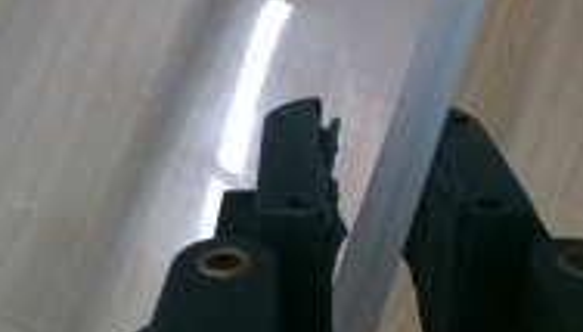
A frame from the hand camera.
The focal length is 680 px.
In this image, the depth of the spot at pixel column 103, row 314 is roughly 0.184 m.
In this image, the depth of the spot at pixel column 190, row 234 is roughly 0.184 m.
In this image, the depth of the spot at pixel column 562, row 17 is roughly 0.180 m.
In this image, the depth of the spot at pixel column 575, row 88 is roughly 0.178 m.
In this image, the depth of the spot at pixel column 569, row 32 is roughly 0.180 m.
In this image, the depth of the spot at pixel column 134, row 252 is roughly 0.185 m.
